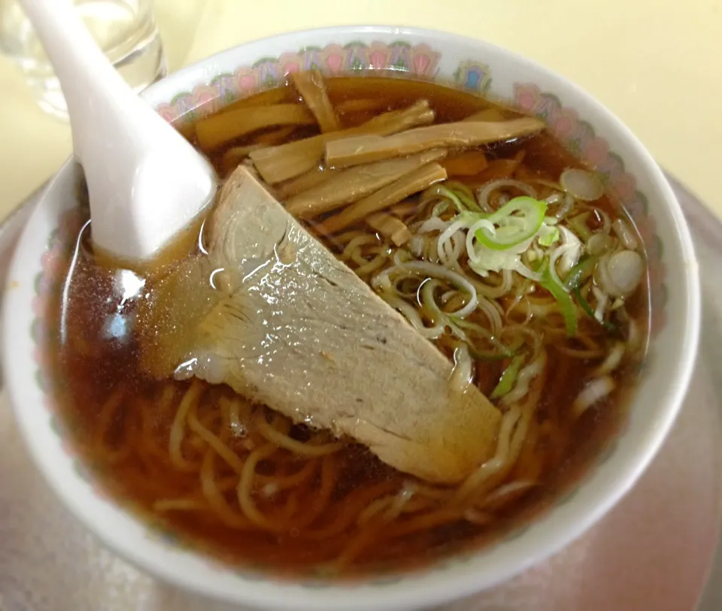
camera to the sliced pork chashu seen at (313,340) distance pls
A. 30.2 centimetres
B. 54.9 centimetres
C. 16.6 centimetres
A
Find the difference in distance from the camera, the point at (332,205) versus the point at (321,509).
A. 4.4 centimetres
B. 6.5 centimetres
A
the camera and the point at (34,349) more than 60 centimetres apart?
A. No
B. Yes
A
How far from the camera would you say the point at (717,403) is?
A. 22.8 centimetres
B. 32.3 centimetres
B
